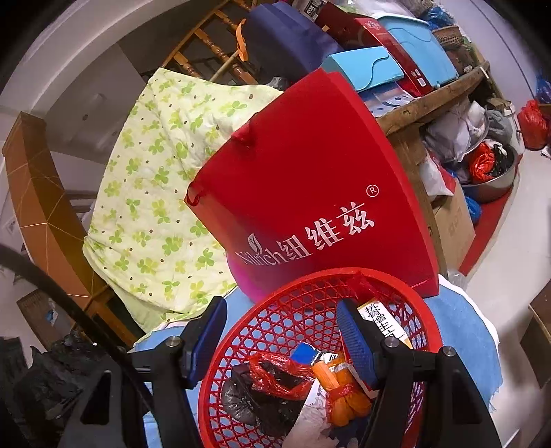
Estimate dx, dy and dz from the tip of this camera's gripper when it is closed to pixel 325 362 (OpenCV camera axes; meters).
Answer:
(0.043, 0.076, 0.045)

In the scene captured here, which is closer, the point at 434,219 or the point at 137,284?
the point at 434,219

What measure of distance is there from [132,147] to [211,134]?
73.5 cm

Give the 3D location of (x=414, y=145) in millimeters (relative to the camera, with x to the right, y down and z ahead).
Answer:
(355, -255, 426)

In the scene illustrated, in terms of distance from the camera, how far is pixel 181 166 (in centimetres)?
100.7

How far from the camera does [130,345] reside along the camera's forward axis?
0.921 m

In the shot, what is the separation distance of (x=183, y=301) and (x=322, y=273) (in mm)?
898

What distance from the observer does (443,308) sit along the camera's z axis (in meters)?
0.228

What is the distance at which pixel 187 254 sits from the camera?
3.436ft

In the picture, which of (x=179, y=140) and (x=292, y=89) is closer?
(x=292, y=89)

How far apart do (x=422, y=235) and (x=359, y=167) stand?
0.113m

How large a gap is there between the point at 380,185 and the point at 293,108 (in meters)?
0.115

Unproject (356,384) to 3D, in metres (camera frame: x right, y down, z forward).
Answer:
(0.065, 0.118, 0.140)

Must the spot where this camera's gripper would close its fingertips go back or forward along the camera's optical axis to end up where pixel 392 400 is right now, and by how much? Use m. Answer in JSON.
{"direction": "back", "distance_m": 0.085}

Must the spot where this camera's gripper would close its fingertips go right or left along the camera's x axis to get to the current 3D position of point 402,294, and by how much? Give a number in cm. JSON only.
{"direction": "right", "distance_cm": 10.3}

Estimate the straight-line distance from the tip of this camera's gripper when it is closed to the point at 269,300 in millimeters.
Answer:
139

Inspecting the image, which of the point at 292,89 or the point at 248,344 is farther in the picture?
the point at 248,344

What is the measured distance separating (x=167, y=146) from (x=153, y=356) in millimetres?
1231

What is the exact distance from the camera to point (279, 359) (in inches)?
8.64

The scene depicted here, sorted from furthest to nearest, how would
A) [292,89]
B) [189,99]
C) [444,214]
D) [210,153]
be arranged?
[189,99] > [210,153] > [444,214] > [292,89]

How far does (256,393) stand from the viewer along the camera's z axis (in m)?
0.176

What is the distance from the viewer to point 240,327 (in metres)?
0.251

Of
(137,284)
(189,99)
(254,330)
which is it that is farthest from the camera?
(137,284)

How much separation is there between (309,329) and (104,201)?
1382 millimetres

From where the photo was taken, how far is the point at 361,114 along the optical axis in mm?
166

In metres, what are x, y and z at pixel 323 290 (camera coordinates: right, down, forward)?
(0.054, 0.057, 0.247)

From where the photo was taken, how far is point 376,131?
0.595 feet
